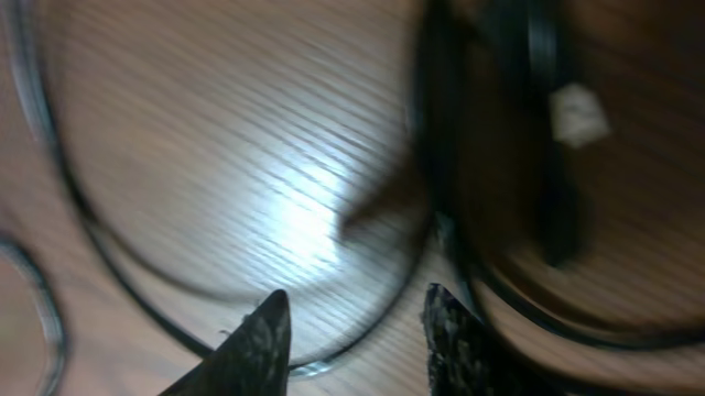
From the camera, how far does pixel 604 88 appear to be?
0.085m

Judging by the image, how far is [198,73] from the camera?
106mm

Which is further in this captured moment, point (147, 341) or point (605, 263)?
point (147, 341)

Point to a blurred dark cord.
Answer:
(551, 165)

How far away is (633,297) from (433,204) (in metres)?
0.062

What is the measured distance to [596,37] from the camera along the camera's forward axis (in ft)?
0.268

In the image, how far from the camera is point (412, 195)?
104 mm

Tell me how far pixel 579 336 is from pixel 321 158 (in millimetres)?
95

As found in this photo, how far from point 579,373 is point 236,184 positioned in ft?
0.412

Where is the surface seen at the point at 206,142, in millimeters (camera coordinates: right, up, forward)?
(-46, 17, 114)

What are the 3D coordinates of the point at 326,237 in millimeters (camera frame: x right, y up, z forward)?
(-7, -13, 116)

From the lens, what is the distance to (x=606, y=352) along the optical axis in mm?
108

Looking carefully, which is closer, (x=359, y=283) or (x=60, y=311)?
(x=359, y=283)

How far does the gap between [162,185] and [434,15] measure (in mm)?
102

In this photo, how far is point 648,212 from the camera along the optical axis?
0.301ft

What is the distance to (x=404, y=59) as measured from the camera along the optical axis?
92 millimetres

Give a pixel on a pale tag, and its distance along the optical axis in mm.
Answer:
(578, 114), 88 mm

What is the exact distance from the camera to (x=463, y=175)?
0.325 feet

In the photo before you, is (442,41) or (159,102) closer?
(442,41)

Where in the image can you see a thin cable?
(358,337)
